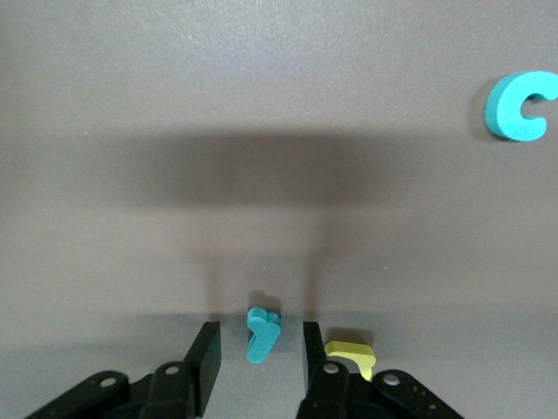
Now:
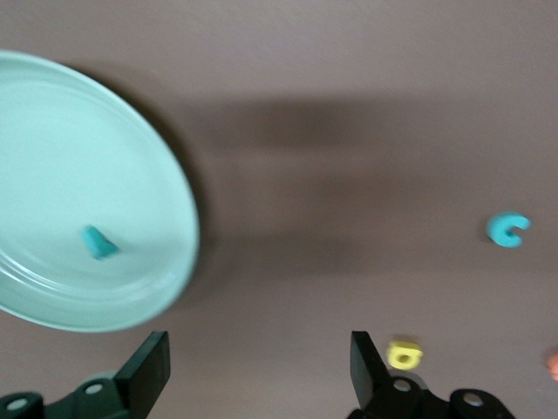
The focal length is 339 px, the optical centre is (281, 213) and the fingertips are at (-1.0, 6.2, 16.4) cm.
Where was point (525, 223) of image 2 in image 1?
[552, 86]
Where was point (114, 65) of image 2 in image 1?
out of view
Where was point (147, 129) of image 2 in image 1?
out of view
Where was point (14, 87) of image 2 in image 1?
out of view
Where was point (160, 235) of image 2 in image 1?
out of view
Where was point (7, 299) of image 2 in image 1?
out of view
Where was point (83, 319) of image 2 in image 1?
out of view
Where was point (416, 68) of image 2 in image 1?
out of view
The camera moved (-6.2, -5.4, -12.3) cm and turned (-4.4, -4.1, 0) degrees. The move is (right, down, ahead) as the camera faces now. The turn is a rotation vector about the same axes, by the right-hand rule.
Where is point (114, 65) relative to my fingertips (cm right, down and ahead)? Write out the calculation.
Match in image 1: out of view, so can't triangulate
Estimated depth: about 20.5 cm
Right of the camera = (x - centre x) * depth / focal length = (114 - 281) * 20.5 / 339 = -10.1 cm
Down from the camera = (y - centre y) * depth / focal length = (65 - 213) * 20.5 / 339 = -8.9 cm
Offset = (right, down, depth) - fingertips = (-10.1, -8.9, 20.5) - (-1.0, 6.2, 16.4) = (-9.1, -15.1, 4.1) cm
Between the fingers? no
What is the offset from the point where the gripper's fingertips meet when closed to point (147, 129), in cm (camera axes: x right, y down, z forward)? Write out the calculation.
Match in image 1: out of view, so can't triangulate
Estimated depth: about 19.5 cm
Right of the camera = (x - centre x) * depth / focal length = (147 - 281) * 19.5 / 339 = -7.7 cm
Down from the camera = (y - centre y) * depth / focal length = (129 - 213) * 19.5 / 339 = -4.8 cm
Offset = (right, down, depth) - fingertips = (-7.7, -4.8, 19.5) - (-1.0, 6.2, 16.4) = (-6.7, -11.0, 3.1) cm
Between the fingers? no
